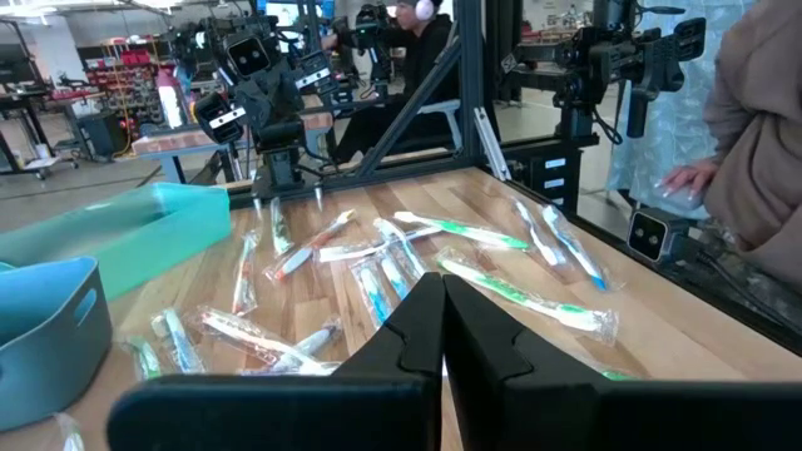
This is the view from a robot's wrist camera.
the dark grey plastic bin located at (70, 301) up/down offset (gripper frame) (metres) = down: 0.111
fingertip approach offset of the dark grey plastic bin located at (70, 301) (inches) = 7.4
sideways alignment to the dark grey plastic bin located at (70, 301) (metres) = left: 0.281
